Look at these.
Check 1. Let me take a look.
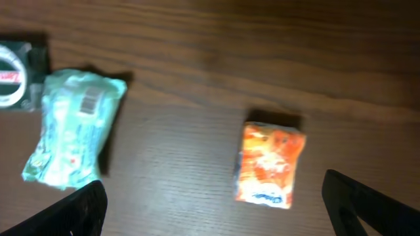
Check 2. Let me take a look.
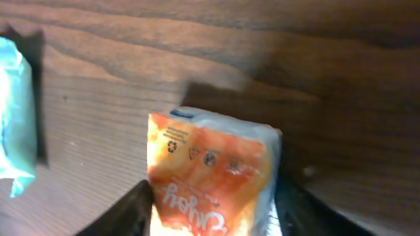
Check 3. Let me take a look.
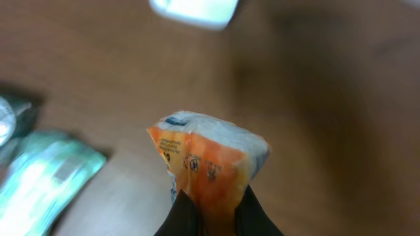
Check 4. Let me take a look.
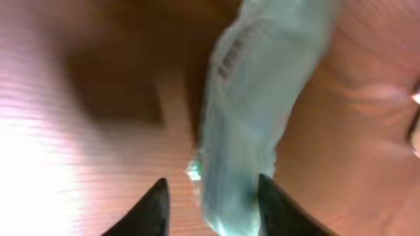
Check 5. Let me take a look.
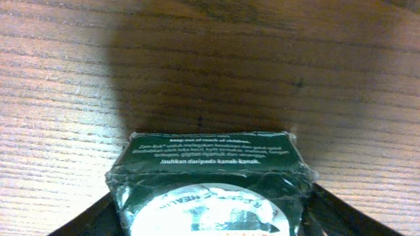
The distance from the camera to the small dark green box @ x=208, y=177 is 62 mm.
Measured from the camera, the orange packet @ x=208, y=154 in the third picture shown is 76 mm away.
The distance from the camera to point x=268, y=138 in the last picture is 79 mm.
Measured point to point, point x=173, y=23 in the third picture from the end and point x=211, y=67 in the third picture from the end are 68 mm apart.
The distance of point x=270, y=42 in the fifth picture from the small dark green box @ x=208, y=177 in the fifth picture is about 47 mm.
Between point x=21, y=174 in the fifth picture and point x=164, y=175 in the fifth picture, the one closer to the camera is point x=164, y=175 in the fifth picture.
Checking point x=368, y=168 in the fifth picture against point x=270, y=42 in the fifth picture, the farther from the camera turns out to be point x=368, y=168 in the fifth picture.
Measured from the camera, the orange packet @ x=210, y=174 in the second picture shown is 77 mm away.
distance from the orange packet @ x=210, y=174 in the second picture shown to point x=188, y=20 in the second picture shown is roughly 69 mm
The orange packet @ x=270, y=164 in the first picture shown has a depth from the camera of 186 mm.
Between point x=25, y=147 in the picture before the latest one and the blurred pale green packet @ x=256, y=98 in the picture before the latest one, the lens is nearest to point x=25, y=147 in the picture before the latest one.
